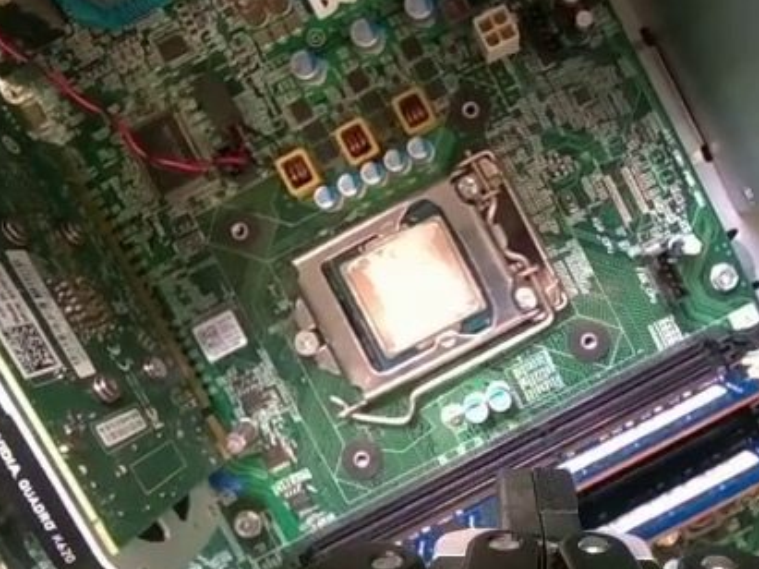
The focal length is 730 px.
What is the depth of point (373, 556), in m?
0.12
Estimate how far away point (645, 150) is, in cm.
21.0
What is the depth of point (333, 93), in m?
0.21
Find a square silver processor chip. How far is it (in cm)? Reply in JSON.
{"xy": [414, 289], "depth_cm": 20.7}
